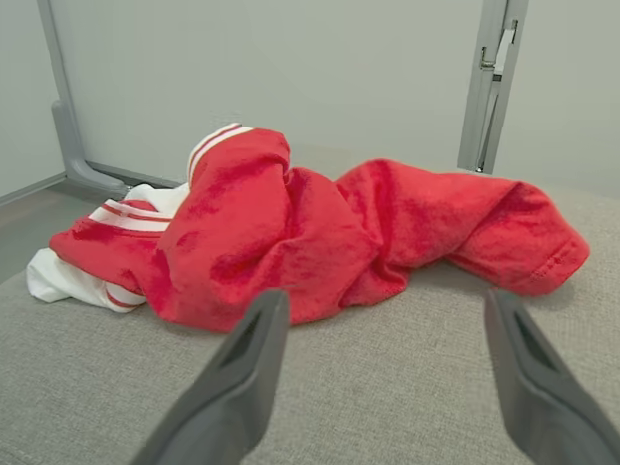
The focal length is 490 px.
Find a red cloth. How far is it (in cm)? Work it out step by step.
Position in the image: (274, 228)
Opposite edges: (52, 248), (545, 196)
Size in the image = sqrt((545 - 52)**2 + (248 - 196)**2) = 496 px
Actual size ~ 31.4 cm
Depth = focal length * actual size / size in the image = 490 * 31.4 / 496 = 31.0 cm
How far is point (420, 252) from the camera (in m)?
0.312
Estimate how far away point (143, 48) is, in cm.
93.7
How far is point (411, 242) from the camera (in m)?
0.312
